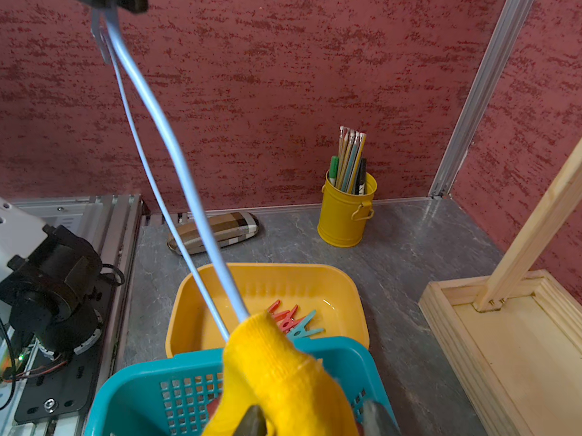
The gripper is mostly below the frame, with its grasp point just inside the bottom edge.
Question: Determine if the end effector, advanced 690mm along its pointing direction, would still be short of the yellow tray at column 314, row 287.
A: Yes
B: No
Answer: B

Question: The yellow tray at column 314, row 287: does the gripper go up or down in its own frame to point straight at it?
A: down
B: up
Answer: A

